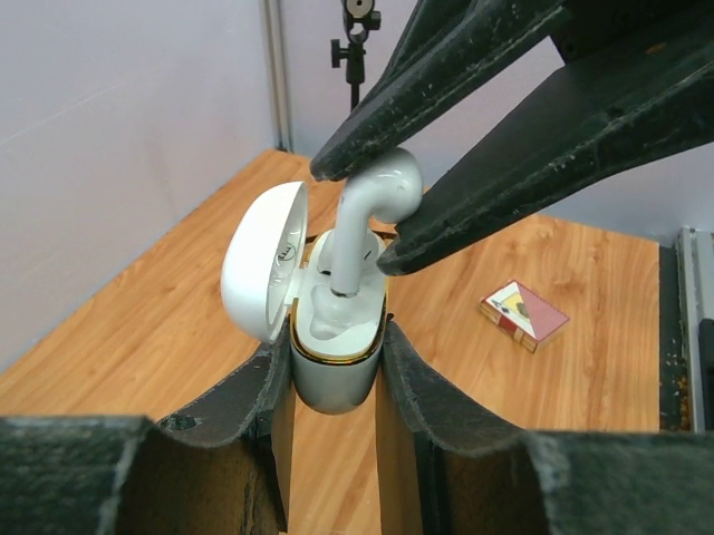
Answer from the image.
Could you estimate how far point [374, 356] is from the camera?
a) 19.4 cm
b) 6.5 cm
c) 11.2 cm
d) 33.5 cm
c) 11.2 cm

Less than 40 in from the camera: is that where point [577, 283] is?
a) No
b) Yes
b) Yes

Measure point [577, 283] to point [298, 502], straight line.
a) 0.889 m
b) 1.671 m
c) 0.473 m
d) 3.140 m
c) 0.473 m

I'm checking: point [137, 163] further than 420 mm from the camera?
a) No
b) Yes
b) Yes

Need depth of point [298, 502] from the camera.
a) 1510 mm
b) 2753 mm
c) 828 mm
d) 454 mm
d) 454 mm

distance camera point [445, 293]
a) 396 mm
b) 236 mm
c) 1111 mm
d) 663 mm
d) 663 mm

